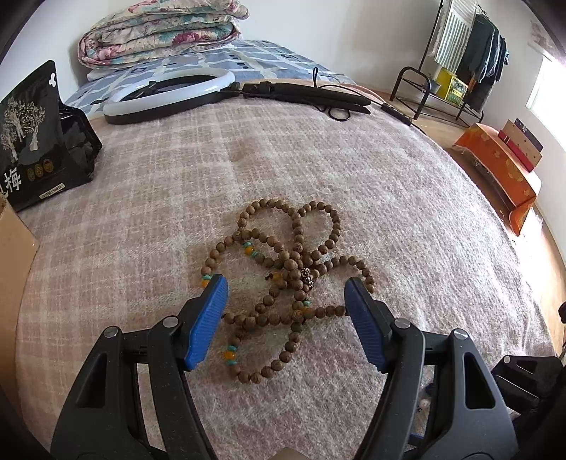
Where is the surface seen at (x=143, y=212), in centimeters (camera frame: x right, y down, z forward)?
(-11.3, -0.9, 15.0)

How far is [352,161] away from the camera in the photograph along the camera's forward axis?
227 mm

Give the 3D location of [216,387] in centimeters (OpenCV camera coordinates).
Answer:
(-3.7, 8.9, 9.0)

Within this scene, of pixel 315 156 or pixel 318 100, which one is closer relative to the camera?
pixel 315 156

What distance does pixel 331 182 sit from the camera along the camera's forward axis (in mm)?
198

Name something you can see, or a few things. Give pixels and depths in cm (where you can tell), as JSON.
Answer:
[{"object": "wooden bead necklace", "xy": [283, 283]}, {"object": "bed blanket", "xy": [406, 219], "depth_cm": 18.3}]

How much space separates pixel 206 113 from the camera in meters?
0.258

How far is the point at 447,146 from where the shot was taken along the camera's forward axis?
1195 millimetres

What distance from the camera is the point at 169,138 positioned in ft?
0.701

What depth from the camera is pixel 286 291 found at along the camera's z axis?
12.8 centimetres

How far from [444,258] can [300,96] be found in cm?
29.8

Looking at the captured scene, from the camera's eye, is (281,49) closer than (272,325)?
No

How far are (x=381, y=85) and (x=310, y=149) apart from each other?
2032 mm

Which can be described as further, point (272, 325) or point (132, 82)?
point (132, 82)

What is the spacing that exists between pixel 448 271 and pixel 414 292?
0.174ft

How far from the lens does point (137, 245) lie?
5.24 inches

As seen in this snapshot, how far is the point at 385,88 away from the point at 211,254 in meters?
2.234

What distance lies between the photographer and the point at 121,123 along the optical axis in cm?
22.9
